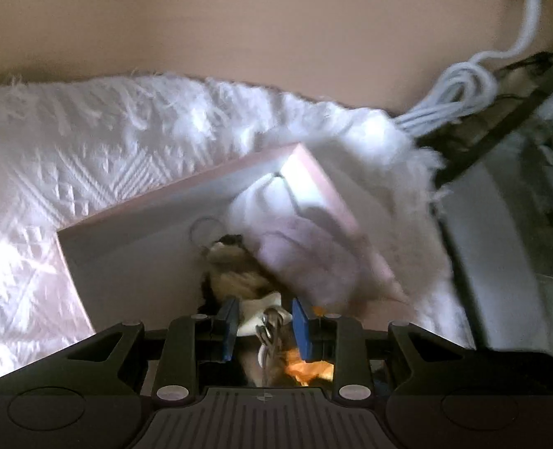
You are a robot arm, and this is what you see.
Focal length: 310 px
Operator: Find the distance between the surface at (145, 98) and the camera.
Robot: 0.194 m
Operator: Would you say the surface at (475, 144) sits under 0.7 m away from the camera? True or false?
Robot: true
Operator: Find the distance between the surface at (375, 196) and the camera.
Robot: 0.325 m
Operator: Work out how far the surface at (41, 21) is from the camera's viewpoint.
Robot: 0.118 m
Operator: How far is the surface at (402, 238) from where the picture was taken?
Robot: 0.315 m
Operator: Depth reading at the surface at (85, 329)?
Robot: 0.178 m
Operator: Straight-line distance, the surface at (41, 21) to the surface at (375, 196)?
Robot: 0.341 m
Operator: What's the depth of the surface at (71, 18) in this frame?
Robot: 0.129 m
